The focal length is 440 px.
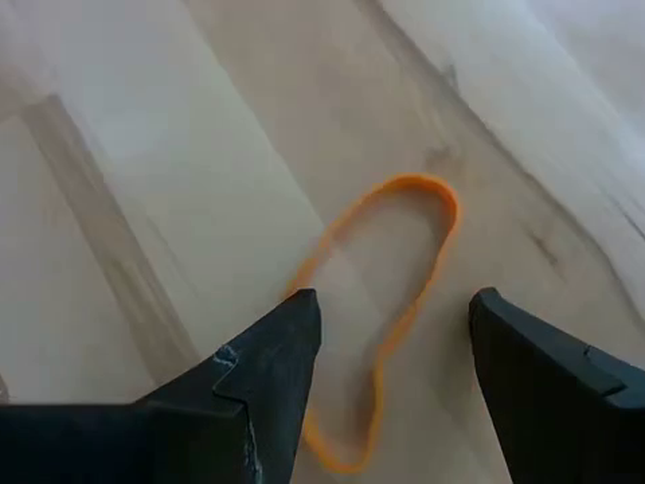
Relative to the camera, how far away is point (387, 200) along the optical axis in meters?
0.111

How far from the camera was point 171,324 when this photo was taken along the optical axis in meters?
0.109

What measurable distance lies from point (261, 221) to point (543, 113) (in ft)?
0.264

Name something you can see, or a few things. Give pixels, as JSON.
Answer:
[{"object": "orange rubber band", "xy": [383, 308]}]

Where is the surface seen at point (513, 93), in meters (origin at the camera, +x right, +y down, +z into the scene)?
(0.052, -0.041, 0.115)

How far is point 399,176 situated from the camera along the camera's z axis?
112 mm

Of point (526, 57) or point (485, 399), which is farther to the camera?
point (526, 57)

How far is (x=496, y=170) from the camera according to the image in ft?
0.363

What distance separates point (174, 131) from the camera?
4.74 inches

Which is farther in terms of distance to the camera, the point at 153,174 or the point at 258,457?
the point at 153,174

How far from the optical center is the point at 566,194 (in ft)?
0.354

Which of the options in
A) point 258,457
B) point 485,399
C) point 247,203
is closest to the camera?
point 258,457

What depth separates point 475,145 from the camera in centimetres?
11.3

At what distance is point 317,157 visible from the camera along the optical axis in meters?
0.115

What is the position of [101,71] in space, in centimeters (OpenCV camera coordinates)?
(-6.1, -4.7, 12.6)

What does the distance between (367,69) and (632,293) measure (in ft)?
0.295

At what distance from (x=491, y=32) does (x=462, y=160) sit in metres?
0.040

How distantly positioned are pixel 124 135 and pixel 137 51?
2.5 centimetres
